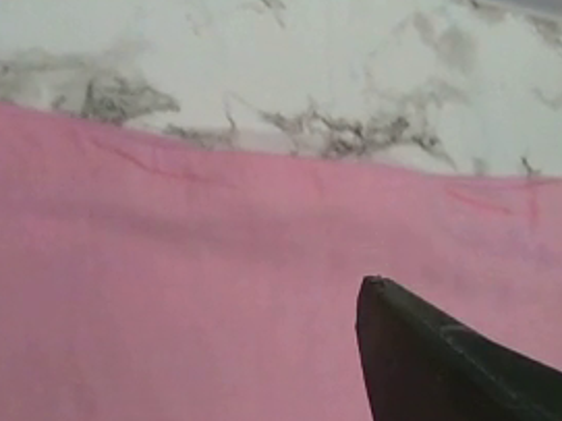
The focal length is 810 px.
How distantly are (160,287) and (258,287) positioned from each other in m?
0.045

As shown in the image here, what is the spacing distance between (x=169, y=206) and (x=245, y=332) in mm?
61

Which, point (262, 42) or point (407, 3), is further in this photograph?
point (407, 3)

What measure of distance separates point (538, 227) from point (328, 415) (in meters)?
0.162

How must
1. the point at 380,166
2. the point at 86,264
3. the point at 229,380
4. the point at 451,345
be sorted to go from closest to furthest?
1. the point at 451,345
2. the point at 86,264
3. the point at 229,380
4. the point at 380,166

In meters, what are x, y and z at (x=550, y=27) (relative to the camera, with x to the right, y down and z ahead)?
(0.143, -0.099, 0.460)

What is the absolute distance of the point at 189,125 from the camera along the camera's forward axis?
321 mm

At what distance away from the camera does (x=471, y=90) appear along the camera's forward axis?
0.420 meters

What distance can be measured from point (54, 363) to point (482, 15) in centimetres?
27.8

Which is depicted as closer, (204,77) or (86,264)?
(86,264)

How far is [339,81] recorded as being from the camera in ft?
1.207

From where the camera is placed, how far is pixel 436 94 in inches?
15.92

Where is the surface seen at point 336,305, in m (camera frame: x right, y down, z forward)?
(0.023, 0.041, 0.360)

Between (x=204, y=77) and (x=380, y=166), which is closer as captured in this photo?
(x=204, y=77)

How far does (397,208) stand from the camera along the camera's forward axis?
0.384 m

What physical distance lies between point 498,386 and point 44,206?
0.708ft

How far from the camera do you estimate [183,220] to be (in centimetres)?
31.7

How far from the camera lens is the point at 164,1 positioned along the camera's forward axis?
0.317m

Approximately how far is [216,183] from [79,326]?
3.15 inches

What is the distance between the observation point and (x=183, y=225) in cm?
31.7

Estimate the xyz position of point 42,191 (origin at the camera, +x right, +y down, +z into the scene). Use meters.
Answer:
(-0.085, -0.007, 0.283)

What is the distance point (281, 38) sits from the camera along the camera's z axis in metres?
0.350

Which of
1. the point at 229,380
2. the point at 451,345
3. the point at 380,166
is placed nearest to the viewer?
the point at 451,345
